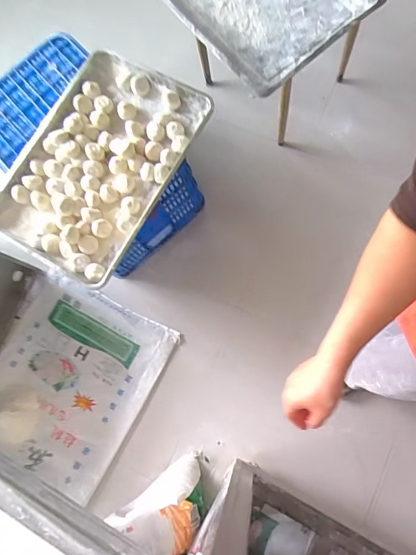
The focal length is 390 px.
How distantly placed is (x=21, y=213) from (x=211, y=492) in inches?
37.36

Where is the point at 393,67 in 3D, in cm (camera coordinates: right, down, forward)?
(71.3, -80.4, 146.5)

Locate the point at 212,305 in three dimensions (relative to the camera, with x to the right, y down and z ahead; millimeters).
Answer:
(16, 96, 1316)

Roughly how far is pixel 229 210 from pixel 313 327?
19.28 inches

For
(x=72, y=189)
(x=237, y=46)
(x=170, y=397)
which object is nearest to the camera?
(x=237, y=46)

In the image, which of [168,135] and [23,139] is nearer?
[168,135]

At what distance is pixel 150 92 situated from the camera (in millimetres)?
1084

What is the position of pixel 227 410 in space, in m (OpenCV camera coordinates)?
(0.064, 0.421, 1.209)

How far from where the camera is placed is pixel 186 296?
1317mm

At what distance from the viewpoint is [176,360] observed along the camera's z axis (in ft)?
4.115

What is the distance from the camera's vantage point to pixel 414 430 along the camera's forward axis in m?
1.144

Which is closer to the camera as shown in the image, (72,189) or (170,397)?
(72,189)

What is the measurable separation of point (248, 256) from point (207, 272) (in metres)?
0.160

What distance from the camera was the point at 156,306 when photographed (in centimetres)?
129.6

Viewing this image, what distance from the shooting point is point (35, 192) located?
1.051m

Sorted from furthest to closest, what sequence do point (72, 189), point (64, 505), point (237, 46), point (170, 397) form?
point (170, 397)
point (72, 189)
point (237, 46)
point (64, 505)

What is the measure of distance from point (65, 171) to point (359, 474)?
1216 mm

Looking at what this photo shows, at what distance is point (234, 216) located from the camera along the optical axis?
1343 mm

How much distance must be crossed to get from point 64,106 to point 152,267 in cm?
53.1

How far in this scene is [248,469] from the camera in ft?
3.099

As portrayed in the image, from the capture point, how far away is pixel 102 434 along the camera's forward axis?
4.027ft

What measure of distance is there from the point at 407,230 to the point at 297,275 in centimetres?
101.3
